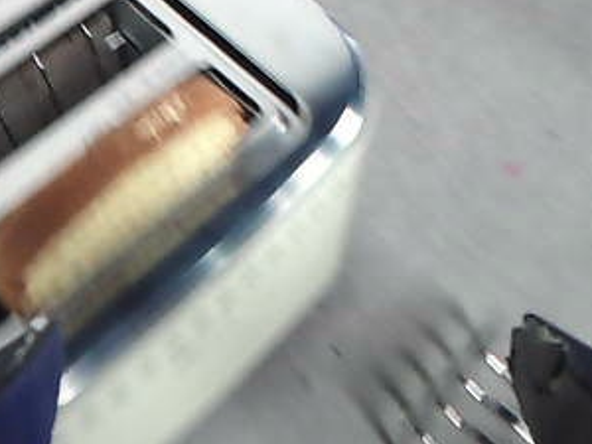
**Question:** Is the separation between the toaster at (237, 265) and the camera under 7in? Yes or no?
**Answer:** no

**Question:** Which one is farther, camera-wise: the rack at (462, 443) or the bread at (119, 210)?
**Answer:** rack

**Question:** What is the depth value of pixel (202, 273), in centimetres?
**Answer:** 32.5

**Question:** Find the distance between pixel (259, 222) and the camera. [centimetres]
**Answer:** 33.5

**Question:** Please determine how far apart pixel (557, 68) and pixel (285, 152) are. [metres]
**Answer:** 0.304

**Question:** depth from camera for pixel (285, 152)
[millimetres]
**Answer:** 346

